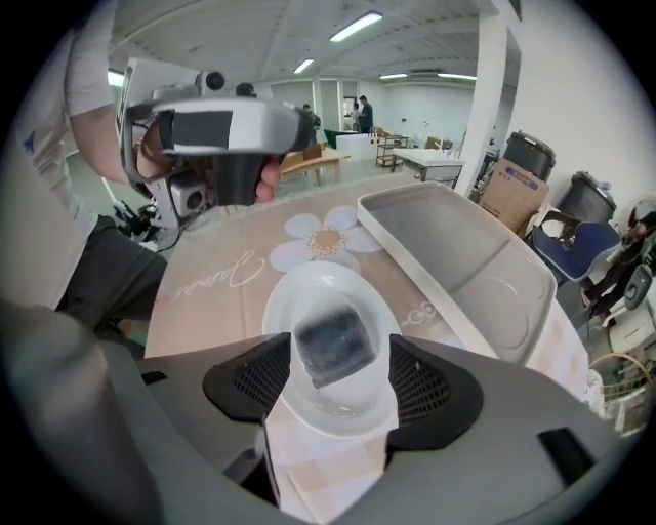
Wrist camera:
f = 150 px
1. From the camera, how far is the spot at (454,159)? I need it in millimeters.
1074 mm
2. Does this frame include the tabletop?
yes
